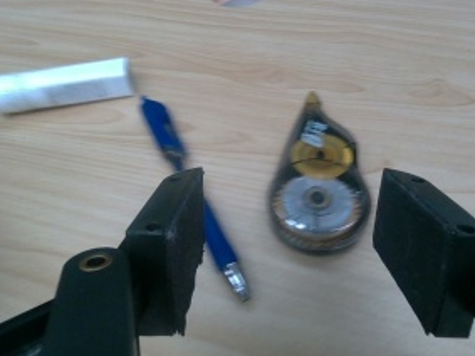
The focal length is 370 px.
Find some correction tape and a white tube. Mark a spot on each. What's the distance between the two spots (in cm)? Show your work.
Correction tape: at (321, 200), depth ~ 17.1 cm
White tube: at (86, 83), depth ~ 23.2 cm
Offset across the image ~ 15.6 cm
Depth offset = 23.2 - 17.1 = 6.1 cm
Distance = sqrt(offset across the image**2 + depth offset**2) = sqrt(15.6**2 + 6.1**2) = 16.8 cm
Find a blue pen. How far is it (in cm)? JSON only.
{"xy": [155, 111], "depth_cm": 22.2}
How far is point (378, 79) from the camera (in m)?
0.24
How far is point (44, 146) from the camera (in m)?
0.22
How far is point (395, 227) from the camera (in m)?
0.09
